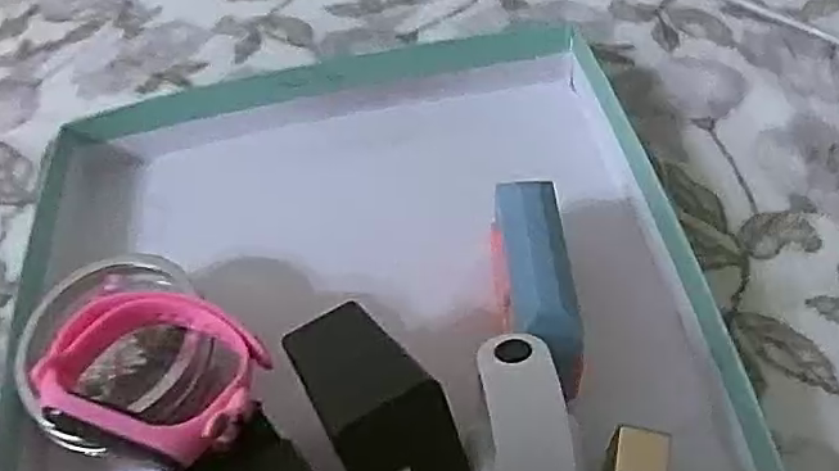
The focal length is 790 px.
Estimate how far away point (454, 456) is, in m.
0.211
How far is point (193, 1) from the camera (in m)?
0.415
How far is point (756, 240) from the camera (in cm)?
28.5
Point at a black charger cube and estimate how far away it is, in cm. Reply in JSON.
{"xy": [382, 406], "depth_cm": 19.2}
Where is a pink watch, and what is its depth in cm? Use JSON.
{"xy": [104, 318], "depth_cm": 21.6}
